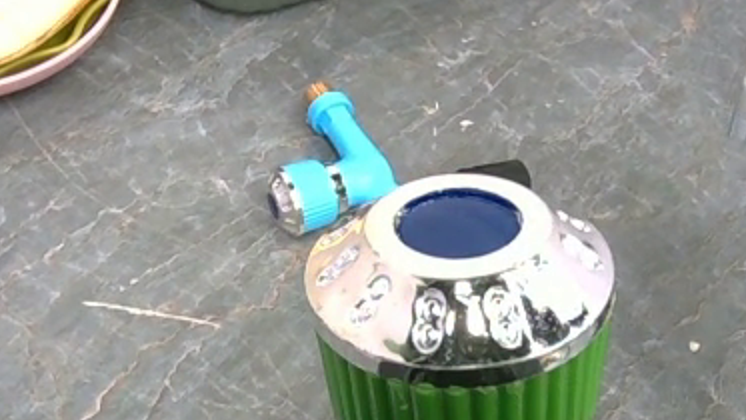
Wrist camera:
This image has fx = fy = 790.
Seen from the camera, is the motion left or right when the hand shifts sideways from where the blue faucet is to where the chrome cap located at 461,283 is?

Right.

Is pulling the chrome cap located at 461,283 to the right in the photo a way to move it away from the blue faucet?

Yes.

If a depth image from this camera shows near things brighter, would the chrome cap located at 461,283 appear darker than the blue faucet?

No.

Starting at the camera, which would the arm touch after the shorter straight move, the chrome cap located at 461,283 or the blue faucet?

The chrome cap.

